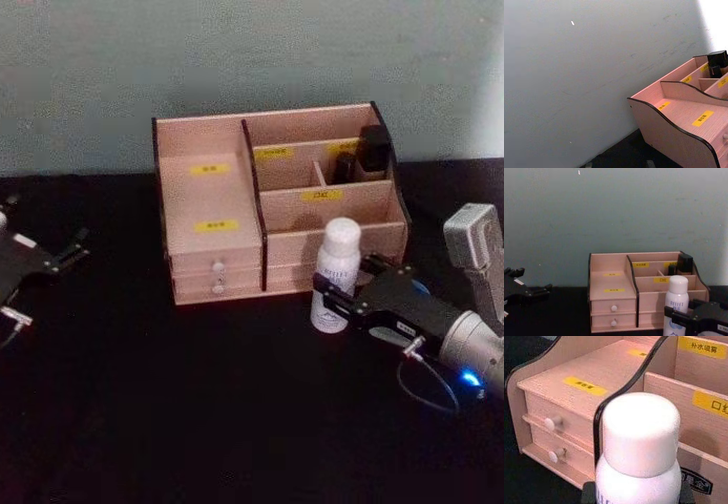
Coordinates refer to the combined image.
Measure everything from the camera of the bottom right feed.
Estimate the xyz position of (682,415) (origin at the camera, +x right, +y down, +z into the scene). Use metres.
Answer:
(0.057, -0.004, 0.262)

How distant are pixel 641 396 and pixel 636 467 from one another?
0.031 meters

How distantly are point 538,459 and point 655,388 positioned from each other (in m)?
0.145

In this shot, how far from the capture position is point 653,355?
0.272 m

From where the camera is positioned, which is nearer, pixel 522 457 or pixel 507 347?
pixel 522 457

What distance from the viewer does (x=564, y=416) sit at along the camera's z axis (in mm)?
279

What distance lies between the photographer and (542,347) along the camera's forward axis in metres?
0.616

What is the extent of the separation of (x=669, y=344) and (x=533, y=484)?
18.8cm

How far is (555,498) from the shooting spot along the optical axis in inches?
11.30

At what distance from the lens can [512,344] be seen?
62.6cm

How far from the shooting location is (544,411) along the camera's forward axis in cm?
29.5

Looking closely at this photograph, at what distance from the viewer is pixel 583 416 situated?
255 mm

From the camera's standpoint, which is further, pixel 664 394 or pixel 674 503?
pixel 664 394

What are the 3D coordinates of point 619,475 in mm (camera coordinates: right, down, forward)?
(2, 24, 134)

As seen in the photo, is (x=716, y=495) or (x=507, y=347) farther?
(x=507, y=347)

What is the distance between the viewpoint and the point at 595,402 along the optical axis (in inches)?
10.58

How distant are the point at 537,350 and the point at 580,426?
38.4 cm
